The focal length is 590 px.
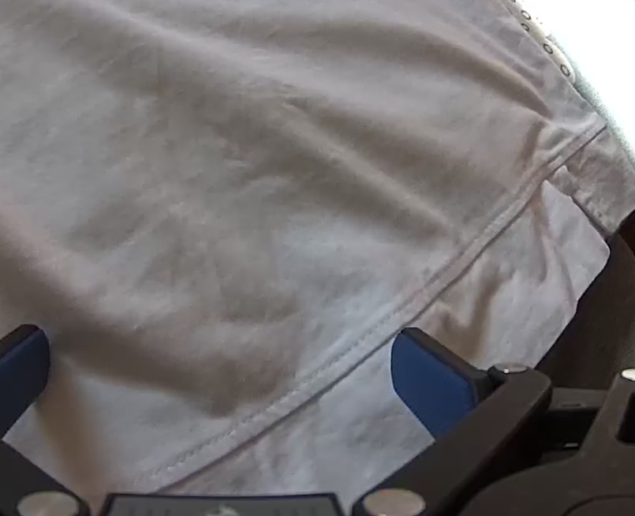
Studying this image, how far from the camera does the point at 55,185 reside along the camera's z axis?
159 millimetres

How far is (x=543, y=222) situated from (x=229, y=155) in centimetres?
15.8

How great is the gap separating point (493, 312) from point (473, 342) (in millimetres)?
19

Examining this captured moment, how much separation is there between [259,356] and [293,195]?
5.8 cm

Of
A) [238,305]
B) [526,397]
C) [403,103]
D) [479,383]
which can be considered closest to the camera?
[526,397]

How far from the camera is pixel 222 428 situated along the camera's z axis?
0.528 ft

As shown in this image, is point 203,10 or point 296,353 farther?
point 203,10

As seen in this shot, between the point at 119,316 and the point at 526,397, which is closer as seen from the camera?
the point at 526,397

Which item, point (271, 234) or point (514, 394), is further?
point (271, 234)

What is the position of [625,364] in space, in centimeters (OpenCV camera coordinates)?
(19.7, 7.0, 33.4)

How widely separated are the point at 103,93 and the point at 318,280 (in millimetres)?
93

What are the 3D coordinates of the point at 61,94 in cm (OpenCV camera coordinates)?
(-8.1, -5.1, 16.9)

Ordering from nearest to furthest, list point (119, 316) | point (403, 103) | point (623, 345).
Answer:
point (119, 316) → point (403, 103) → point (623, 345)

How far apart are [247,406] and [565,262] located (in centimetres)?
17.6

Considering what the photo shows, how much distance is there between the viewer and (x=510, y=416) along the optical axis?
3.48 inches

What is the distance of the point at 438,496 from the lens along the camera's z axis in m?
0.070

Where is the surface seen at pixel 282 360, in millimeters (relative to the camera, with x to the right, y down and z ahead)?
(-10, 31, 178)

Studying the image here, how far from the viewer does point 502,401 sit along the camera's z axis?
0.093 m

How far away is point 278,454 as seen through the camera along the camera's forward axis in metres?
0.166

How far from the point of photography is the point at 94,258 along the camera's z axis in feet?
0.518

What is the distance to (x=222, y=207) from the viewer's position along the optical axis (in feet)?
0.609

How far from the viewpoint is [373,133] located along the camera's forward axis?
23.0 cm
